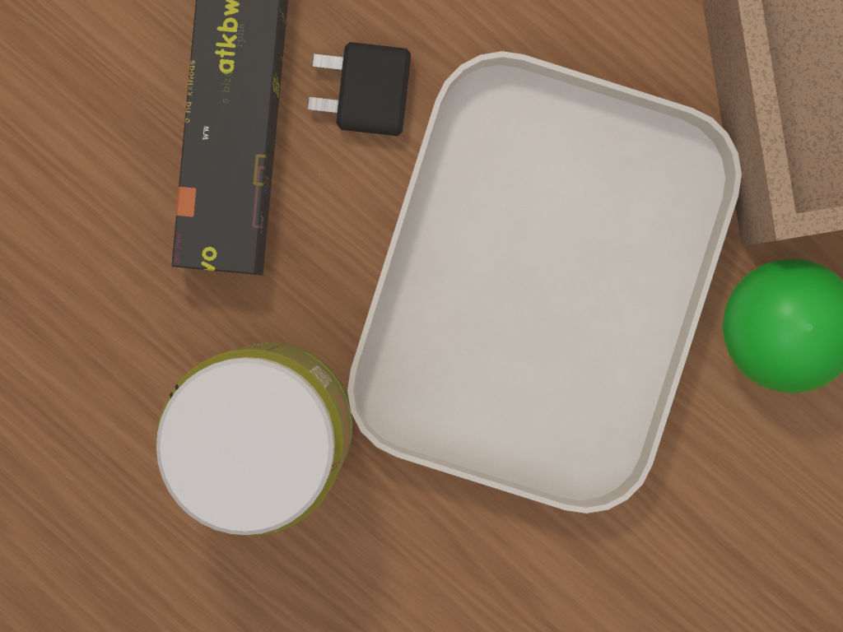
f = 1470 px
Query: The tray seen at x=544, y=282 is further than the jar seen at x=254, y=438 by how much?
Result: Depth difference is 117 millimeters.
Query: Can you tell me which is farther away, pixel x=202, y=445 or pixel x=474, y=279?
Result: Pixel x=474, y=279.
Query: What's the distance from my viewpoint to the plug seen at x=367, y=88?
Result: The camera is 741 millimeters from the plug seen at x=367, y=88.
Query: What's the range from the camera to the ball seen at x=787, y=326?
Result: Maybe 696 millimeters.
Query: distance from camera to pixel x=21, y=59?
Result: Its depth is about 759 millimeters.
Query: How much distance separates the camera from pixel x=351, y=104?
Result: Close to 741 millimeters.
Query: How far are the plug seen at x=367, y=88 and the jar seen at x=254, y=438 from each other?
Result: They're about 201 millimeters apart.
